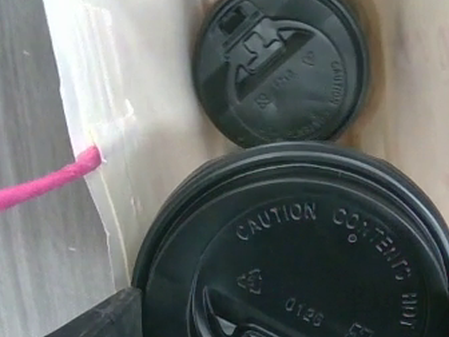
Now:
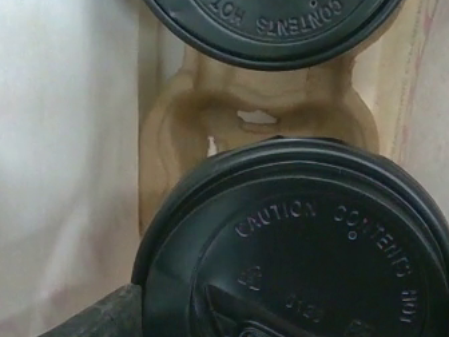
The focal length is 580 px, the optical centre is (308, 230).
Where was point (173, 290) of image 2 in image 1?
moved
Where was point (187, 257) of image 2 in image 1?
moved
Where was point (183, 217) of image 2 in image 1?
moved
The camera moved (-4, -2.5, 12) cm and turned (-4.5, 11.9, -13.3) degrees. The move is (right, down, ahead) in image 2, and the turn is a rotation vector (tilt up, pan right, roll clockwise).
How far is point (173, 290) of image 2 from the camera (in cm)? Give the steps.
In image 1: it moved, so can't triangulate
Depth by eye ≈ 14.2 cm
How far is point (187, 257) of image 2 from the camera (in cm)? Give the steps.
In image 1: it moved, so can't triangulate
Depth by eye ≈ 14.2 cm
